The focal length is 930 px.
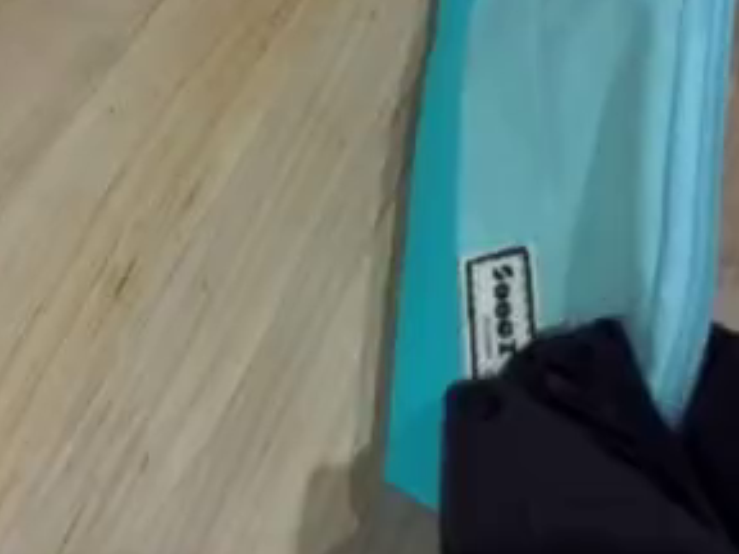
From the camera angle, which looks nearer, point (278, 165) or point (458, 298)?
point (458, 298)

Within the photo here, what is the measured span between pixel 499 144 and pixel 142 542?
0.422 ft

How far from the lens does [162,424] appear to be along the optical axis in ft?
0.794

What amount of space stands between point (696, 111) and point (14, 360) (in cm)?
17.3

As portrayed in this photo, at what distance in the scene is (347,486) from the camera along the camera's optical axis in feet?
0.805

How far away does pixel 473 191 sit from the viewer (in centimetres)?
22.4

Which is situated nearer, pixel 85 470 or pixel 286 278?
pixel 85 470

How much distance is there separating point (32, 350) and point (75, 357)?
0.035 ft

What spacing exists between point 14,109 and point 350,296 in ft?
0.352

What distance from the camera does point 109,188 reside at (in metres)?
0.264

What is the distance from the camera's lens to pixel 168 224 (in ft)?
0.865

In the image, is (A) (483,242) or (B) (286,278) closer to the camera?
(A) (483,242)

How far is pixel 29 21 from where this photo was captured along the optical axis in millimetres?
280

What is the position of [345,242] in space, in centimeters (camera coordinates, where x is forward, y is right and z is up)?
(27.3, -0.7, 1.0)

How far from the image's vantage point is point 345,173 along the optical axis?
0.281 meters

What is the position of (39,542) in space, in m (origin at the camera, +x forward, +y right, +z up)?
(0.226, -0.077, -0.063)

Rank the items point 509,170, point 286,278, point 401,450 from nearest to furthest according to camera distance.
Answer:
point 509,170, point 401,450, point 286,278

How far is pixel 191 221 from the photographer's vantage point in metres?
0.265

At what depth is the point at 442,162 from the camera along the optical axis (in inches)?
9.48

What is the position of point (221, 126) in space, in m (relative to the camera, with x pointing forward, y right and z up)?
(0.279, -0.043, 0.044)

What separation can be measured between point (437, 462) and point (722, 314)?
0.119m

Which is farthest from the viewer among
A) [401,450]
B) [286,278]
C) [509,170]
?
[286,278]
